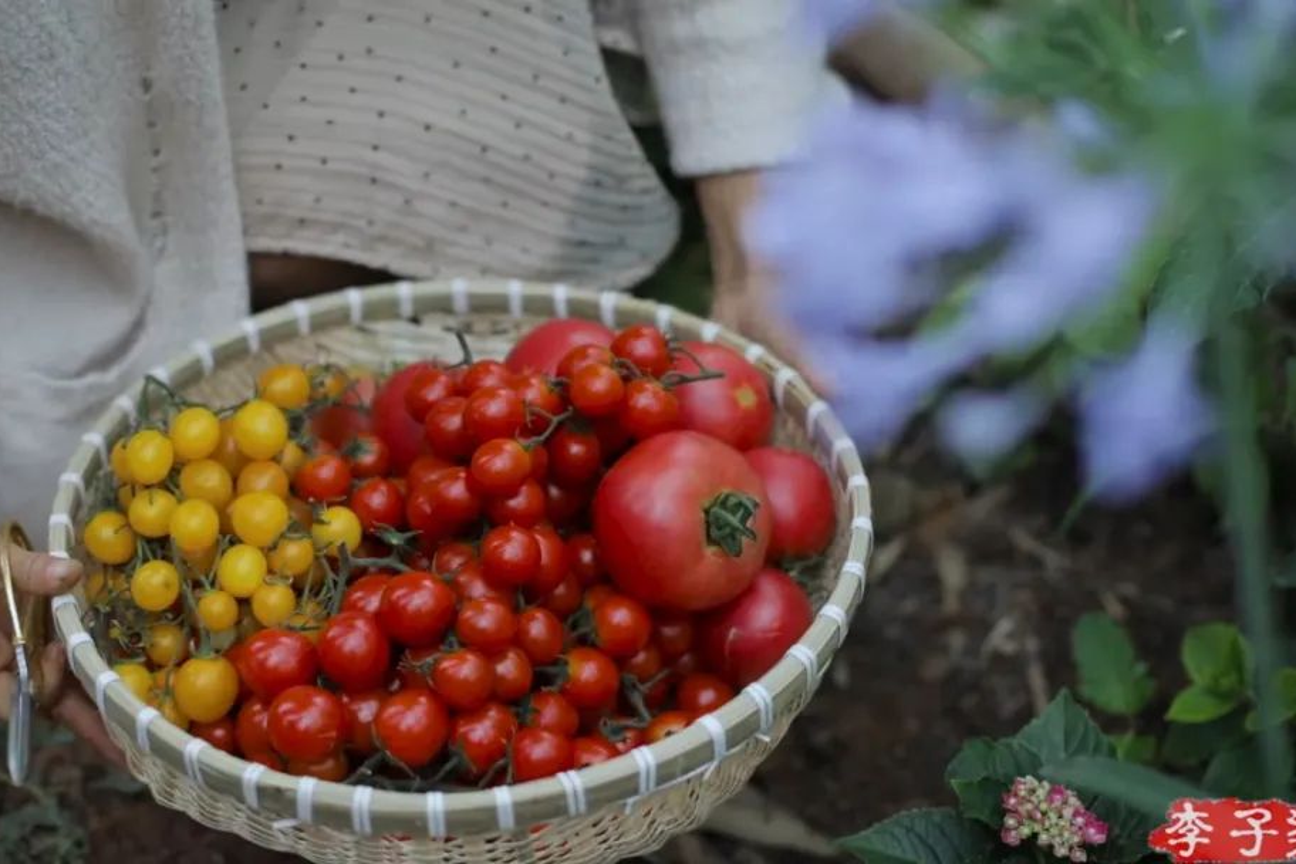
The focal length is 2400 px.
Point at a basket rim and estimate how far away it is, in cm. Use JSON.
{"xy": [520, 795], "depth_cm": 97.9}
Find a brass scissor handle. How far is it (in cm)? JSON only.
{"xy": [24, 613], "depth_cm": 107.1}
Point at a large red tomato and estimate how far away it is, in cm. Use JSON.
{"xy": [681, 522], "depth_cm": 107.3}
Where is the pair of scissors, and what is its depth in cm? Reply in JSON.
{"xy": [23, 654], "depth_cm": 105.6}
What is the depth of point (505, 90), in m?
1.300
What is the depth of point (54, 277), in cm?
125.7
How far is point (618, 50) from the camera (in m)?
1.349
